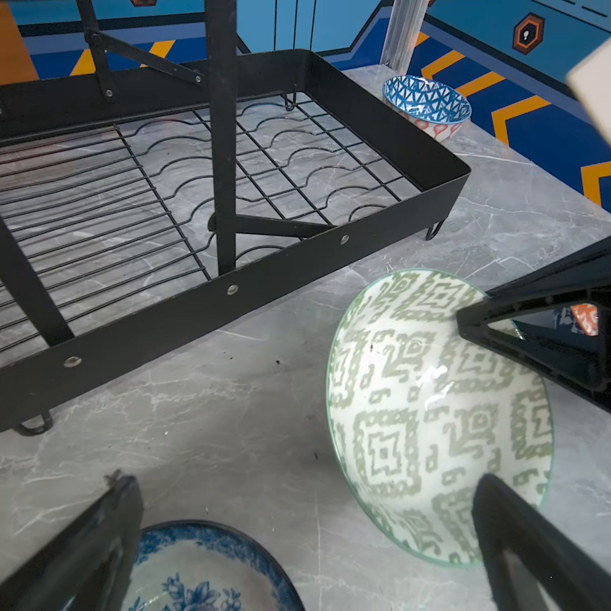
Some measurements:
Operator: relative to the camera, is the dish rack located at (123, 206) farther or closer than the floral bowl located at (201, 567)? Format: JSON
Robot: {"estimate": "farther"}
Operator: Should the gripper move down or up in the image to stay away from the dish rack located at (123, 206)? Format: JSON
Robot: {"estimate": "down"}
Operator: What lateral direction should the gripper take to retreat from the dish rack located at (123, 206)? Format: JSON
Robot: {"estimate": "right"}
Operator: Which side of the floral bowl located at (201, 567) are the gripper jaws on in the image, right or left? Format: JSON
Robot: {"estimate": "right"}
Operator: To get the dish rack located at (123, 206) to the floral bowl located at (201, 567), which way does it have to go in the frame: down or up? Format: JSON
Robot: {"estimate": "down"}
